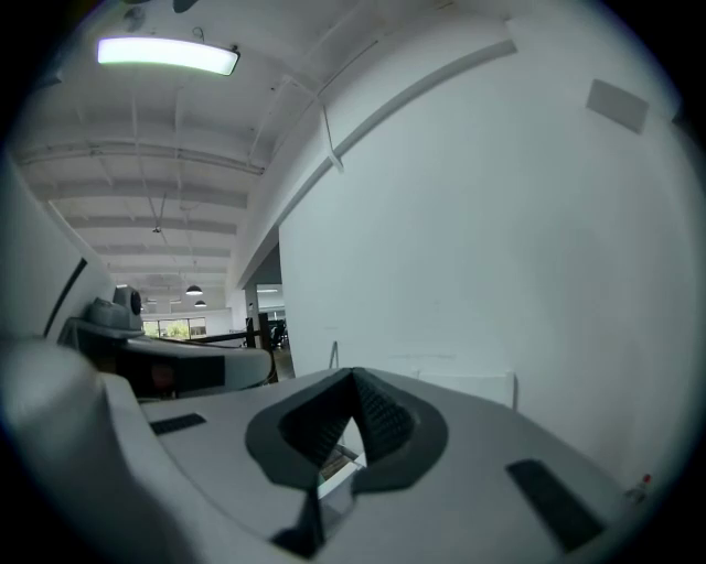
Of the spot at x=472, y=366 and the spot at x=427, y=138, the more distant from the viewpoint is the spot at x=427, y=138.
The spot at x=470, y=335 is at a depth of nineteen inches.
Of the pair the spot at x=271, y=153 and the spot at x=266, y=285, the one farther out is the spot at x=266, y=285.
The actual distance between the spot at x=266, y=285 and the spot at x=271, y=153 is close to one hundred forty-five inches.
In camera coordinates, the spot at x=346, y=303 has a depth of thirty-five inches.
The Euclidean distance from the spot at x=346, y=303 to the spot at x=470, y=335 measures twenty-four inches.
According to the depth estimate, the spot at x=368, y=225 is thirty-one inches from the camera.
